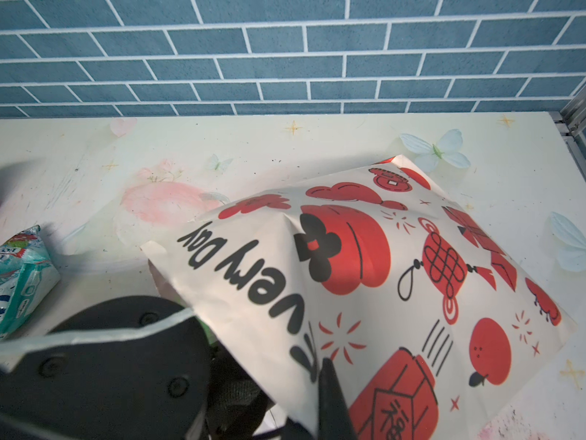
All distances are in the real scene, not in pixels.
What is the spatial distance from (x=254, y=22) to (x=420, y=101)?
306mm

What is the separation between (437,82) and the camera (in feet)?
1.36

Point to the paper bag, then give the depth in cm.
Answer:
[357, 266], 12.2 cm

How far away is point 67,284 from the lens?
0.36 metres

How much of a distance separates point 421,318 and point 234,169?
1.208 feet

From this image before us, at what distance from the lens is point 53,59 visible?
475 millimetres

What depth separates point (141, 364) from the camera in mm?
75

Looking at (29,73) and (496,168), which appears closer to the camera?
(496,168)

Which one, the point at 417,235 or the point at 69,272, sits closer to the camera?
the point at 417,235

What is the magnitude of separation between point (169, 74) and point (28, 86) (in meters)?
0.28

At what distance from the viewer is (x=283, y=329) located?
0.265ft

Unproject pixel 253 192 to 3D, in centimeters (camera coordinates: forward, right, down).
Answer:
(40.3, -5.9, -3.9)

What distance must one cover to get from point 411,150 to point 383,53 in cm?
14.9

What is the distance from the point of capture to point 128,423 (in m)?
0.07

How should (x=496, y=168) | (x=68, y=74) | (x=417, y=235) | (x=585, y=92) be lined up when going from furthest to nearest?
(x=68, y=74) → (x=585, y=92) → (x=496, y=168) → (x=417, y=235)

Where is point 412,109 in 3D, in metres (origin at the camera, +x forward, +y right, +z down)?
(0.460, 0.231, -0.197)

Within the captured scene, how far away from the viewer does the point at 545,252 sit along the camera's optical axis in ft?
0.98

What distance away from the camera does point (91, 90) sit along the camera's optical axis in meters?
0.52
